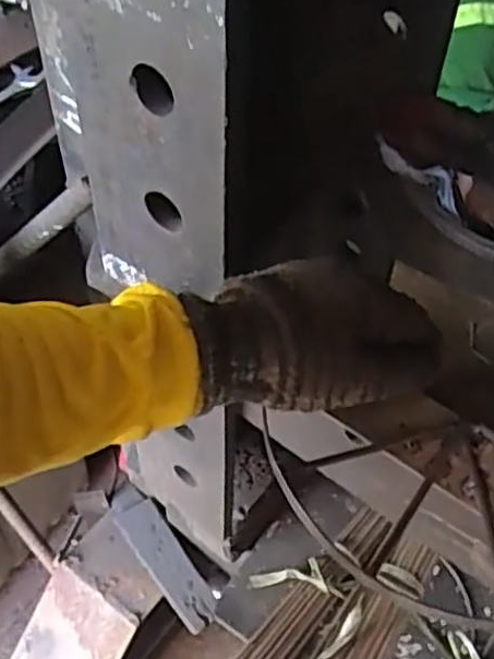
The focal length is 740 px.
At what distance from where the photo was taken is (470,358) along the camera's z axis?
167.7 centimetres

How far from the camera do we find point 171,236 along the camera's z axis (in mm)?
505

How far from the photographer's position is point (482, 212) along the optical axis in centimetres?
57.0

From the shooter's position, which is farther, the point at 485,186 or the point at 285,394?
the point at 485,186

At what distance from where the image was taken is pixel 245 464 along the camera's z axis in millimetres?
973

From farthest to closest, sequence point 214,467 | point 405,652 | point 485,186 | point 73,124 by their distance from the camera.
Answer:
point 405,652 > point 214,467 > point 73,124 > point 485,186

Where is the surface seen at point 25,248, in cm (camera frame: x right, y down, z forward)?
(-18.4, -6.8, 62.4)

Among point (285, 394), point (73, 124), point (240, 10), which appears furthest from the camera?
point (73, 124)

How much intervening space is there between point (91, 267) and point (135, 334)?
0.234 meters

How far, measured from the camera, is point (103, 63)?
0.424m

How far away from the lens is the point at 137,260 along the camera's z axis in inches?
21.75

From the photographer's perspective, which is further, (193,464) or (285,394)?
(193,464)

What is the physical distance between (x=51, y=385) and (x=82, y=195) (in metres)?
0.216

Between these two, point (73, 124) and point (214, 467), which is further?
point (214, 467)

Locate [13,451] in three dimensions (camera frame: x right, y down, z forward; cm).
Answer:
(-11.1, 5.7, 36.5)

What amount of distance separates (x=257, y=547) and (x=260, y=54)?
72.2 cm

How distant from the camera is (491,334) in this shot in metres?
1.656

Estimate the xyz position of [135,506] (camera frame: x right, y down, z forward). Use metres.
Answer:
(-0.168, 0.268, 1.163)

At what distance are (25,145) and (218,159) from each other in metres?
0.425

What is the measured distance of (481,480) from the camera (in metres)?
0.428

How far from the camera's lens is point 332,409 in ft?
1.440

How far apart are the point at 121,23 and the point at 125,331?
0.542ft
